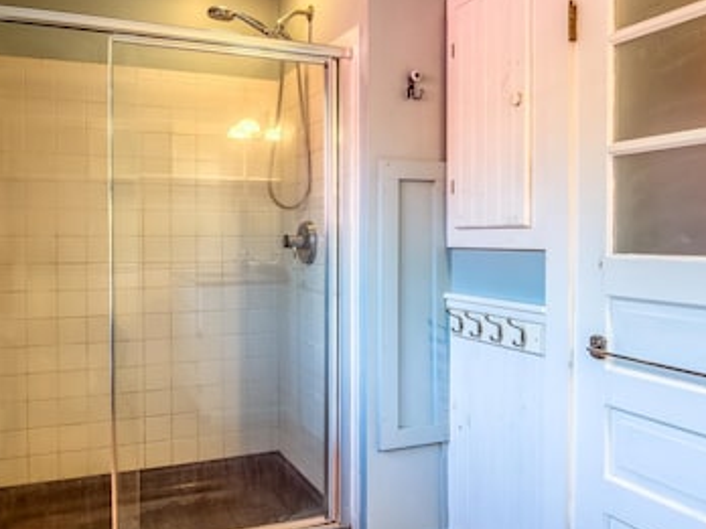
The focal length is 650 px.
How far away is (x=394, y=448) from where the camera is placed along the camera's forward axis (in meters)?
2.36

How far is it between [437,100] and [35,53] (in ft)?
5.09

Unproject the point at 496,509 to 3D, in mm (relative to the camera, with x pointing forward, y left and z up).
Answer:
(2170, -474, -813)

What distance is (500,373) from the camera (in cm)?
215

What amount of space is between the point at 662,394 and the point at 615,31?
0.93m

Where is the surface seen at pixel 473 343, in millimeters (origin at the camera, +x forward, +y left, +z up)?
(2280, -422, -275)

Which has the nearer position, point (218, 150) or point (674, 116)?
point (674, 116)

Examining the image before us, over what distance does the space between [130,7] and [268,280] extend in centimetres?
141

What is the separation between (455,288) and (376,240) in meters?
0.34

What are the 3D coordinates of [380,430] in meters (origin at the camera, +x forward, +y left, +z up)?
(2.34, -0.10, -0.59)

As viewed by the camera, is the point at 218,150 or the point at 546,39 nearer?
the point at 546,39

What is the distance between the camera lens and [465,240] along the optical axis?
2.28 m

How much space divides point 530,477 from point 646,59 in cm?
125

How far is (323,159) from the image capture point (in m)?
2.58

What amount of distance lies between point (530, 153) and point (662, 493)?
99cm

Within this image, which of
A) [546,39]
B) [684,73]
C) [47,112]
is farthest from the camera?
[47,112]

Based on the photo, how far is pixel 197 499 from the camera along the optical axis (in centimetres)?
274

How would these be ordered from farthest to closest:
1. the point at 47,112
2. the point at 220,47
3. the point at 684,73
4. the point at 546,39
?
the point at 47,112 > the point at 220,47 > the point at 546,39 > the point at 684,73

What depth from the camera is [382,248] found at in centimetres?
233

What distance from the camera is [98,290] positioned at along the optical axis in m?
2.86

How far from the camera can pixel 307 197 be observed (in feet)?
8.94

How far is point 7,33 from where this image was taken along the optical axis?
2.24m

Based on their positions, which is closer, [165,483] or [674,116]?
[674,116]
